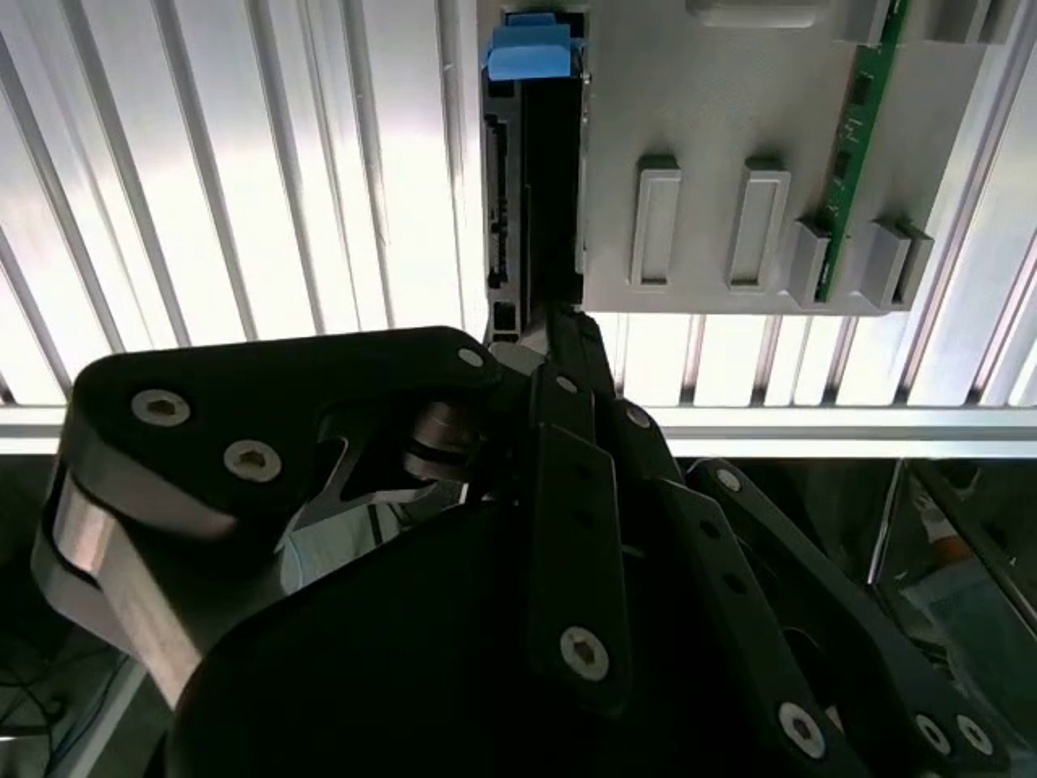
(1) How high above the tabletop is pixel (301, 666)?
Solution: around 269 mm
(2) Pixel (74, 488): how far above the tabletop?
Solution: around 250 mm
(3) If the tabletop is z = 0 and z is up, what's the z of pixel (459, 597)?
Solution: around 255 mm
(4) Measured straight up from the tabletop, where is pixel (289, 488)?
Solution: around 249 mm
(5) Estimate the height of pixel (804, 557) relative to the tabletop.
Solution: around 229 mm
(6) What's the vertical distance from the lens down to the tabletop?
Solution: around 304 mm
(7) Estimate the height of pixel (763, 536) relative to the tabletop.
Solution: around 225 mm
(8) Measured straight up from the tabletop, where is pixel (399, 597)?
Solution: around 258 mm
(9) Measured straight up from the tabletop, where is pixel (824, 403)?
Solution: around 0 mm
